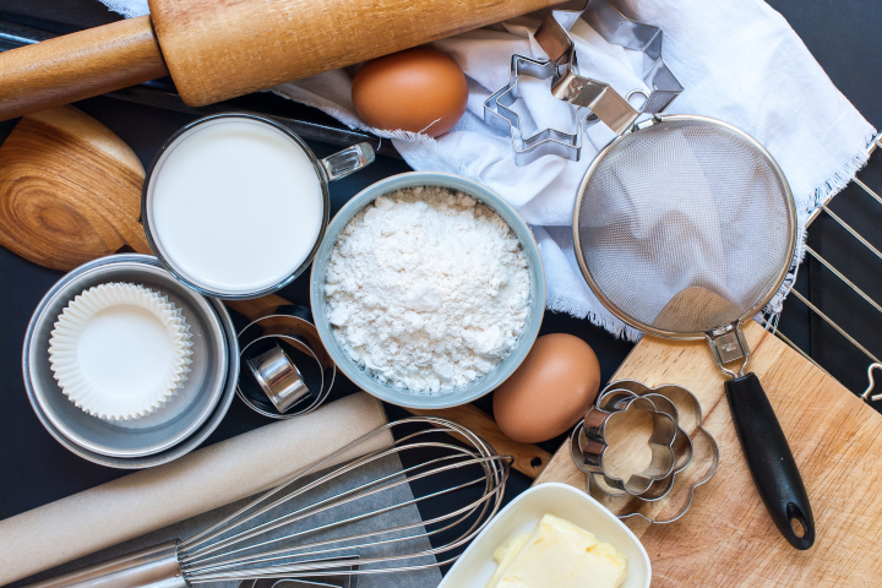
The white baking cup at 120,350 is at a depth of 41.5 cm.
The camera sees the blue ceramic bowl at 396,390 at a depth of 41.7 cm.
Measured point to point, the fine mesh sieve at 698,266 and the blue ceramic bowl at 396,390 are 17.0 cm apart.
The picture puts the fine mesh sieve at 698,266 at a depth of 43.1 cm.
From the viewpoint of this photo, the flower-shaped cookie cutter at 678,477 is 42.4 cm away.
